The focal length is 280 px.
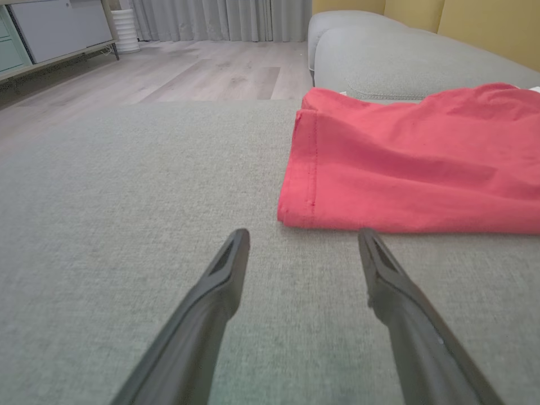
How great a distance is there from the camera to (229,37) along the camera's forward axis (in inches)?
131.12

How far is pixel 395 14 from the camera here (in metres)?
1.933

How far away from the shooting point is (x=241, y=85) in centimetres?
180.4

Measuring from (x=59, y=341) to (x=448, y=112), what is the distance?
378 mm

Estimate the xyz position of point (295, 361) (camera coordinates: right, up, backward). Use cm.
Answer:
(1.1, -7.1, -11.8)

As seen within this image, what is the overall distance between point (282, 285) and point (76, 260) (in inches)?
4.95

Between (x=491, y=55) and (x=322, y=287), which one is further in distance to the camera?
(x=491, y=55)

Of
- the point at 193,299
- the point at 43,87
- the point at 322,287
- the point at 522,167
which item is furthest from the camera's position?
the point at 43,87

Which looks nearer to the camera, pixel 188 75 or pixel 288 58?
pixel 188 75

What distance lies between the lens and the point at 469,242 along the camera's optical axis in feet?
0.497

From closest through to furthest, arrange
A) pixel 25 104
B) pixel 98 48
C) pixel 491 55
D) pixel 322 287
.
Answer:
pixel 322 287
pixel 491 55
pixel 25 104
pixel 98 48

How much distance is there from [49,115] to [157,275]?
1.769m

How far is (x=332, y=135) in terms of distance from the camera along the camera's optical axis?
0.195m

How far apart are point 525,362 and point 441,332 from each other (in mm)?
95

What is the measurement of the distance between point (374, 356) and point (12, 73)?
7.594 feet

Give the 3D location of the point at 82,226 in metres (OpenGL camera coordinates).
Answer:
(-0.126, -0.016, -0.197)

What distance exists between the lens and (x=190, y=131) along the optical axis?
12.03 inches

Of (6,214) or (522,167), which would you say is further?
(6,214)

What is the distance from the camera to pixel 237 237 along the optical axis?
0.099m

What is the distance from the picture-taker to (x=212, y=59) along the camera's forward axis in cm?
246.5

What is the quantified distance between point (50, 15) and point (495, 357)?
2.646 metres

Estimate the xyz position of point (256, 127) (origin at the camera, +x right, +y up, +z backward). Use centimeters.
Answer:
(-1.4, 8.0, -29.9)

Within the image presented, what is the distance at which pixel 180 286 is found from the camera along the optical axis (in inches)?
6.00
